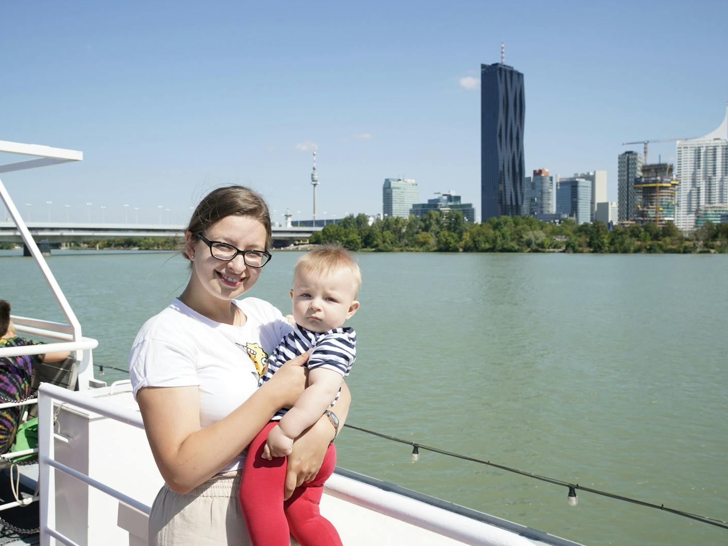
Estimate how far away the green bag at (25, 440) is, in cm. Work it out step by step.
Endpoints: (25, 421), (25, 463)
Real span ≈ 20.6 cm
Apparent span = 463 - 421 = 42 px
Focal length ≈ 630 px
Distance from the camera = focal length · real span / apparent span = 630 · 20.6 / 42 = 309.0 cm
